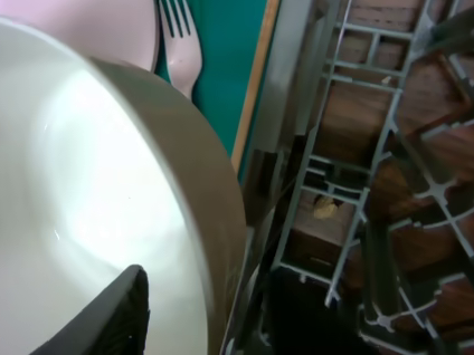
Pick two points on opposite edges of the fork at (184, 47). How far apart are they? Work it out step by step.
Actual size ≈ 2.2 cm
Opposite edges: (166, 50), (199, 45)
Size in the image = √((199 − 166)² + (50 − 45)²) = 33 px
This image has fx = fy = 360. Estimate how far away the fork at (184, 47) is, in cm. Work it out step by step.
Depth = focal length × actual size ÷ size in the image = 360 × 2.2 ÷ 33 = 24.0 cm
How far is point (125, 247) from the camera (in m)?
0.145
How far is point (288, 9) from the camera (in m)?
0.114
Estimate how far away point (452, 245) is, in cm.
19.9
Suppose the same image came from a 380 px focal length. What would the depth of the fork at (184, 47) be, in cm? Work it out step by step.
Depth = focal length × actual size ÷ size in the image = 380 × 2.2 ÷ 33 = 25.3 cm
